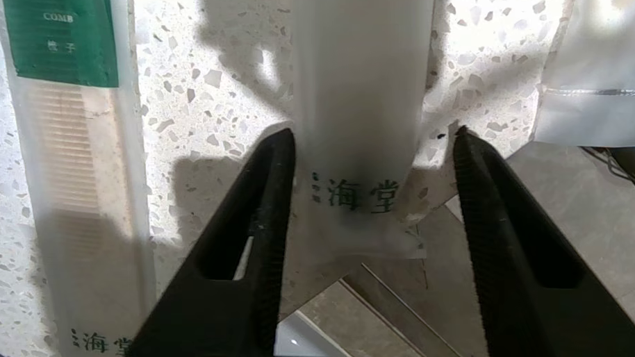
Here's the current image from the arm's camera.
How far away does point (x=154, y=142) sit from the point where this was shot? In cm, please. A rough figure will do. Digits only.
14
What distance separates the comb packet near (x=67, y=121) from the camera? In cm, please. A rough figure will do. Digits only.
13
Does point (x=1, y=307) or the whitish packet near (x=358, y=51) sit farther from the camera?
point (x=1, y=307)
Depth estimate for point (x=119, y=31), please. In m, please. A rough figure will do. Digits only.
0.12
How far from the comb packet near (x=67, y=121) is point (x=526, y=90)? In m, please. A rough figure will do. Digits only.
0.13
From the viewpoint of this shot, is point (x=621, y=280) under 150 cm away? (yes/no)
Yes.
